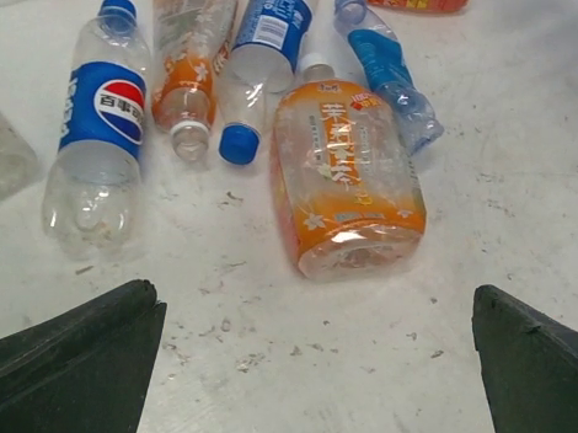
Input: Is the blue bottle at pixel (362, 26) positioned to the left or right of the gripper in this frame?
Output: Right.
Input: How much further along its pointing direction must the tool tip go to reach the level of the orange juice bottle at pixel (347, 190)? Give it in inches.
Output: 7.4 inches.
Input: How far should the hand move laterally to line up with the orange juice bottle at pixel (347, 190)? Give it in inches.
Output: Right by 0.6 inches.
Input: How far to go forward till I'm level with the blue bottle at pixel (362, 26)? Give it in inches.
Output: 15.6 inches.
